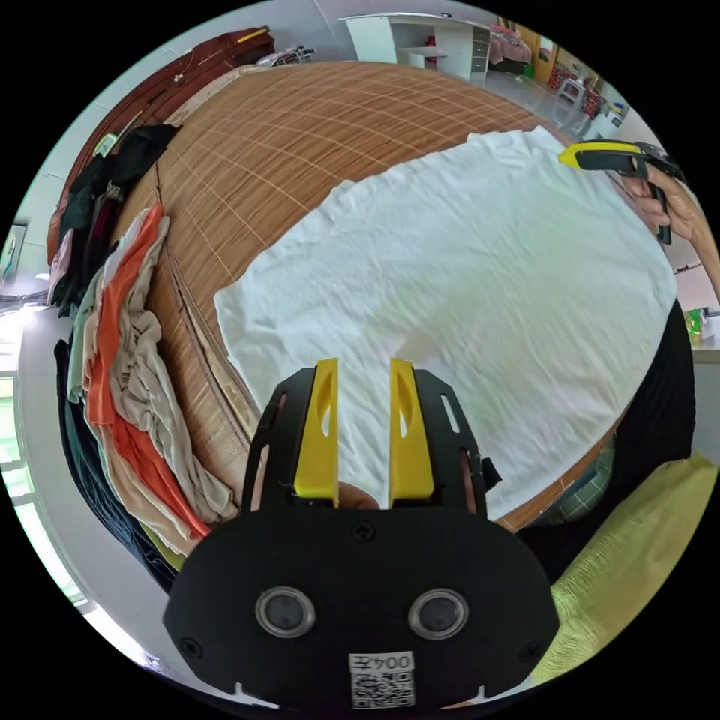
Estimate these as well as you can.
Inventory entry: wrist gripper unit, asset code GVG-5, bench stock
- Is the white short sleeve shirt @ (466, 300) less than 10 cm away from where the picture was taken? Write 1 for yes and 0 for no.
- 0
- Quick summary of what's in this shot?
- A fisheye view of a black gripper with yellow jaws over white fabric spread on a brown mat-like surface, with piled clothes on the left and a hand holding a similar yellow-tipped tool on the right.
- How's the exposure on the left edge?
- It's blown out where bright light comes in at the lower left.
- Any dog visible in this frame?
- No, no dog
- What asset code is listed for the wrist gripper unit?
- GVG-5
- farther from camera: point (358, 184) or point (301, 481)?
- Point (358, 184) is the farther one.
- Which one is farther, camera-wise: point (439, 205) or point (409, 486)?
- Point (439, 205) is further.
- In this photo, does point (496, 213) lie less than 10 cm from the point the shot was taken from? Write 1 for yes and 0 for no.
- 0
